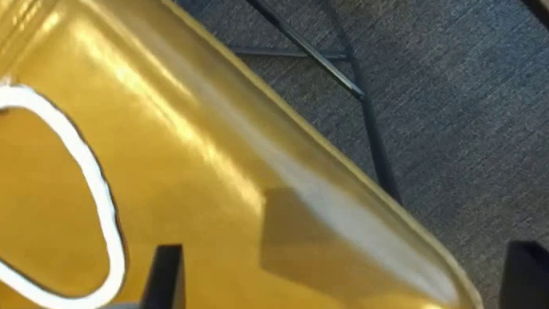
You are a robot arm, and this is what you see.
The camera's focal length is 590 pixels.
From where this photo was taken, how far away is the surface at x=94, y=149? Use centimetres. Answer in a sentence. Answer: The depth of the surface at x=94, y=149 is 24.6 centimetres.
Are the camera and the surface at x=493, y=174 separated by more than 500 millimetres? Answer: yes
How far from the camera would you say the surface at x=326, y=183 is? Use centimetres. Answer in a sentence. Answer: The camera sees the surface at x=326, y=183 at a depth of 24.9 centimetres.
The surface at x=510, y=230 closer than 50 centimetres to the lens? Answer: no
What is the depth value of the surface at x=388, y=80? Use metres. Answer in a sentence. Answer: Relative to the camera, the surface at x=388, y=80 sits at a depth of 0.936 metres.
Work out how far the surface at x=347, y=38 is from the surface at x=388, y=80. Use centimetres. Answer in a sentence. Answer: The surface at x=388, y=80 lies at a distance from the surface at x=347, y=38 of about 9.1 centimetres.
